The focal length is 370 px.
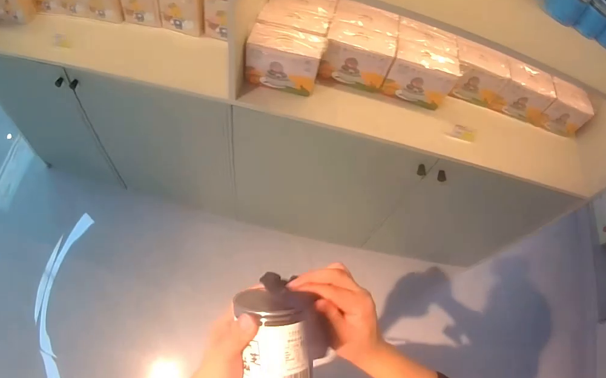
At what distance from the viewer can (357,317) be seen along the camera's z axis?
385 millimetres

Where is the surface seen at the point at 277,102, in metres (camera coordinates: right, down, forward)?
(-0.063, -0.205, 0.877)

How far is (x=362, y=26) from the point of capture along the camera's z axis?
2.748 feet

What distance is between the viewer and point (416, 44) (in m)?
0.83

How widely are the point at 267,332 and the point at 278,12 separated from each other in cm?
72.4

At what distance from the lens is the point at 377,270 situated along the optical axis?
1715 mm

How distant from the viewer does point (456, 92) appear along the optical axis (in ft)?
3.10

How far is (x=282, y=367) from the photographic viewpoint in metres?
0.35

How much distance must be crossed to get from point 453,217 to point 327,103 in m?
1.71

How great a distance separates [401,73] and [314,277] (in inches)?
24.69

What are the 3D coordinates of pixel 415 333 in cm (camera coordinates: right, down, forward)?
(47.3, 63.6, 148.3)

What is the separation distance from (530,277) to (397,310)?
88.6 centimetres

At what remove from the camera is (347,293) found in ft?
1.27

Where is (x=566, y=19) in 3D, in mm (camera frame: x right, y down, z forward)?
(596, -387, 631)

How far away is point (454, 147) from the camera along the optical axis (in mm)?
896

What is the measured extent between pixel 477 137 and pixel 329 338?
2.486ft

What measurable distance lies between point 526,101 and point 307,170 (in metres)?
1.62

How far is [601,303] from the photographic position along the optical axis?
1.55 meters
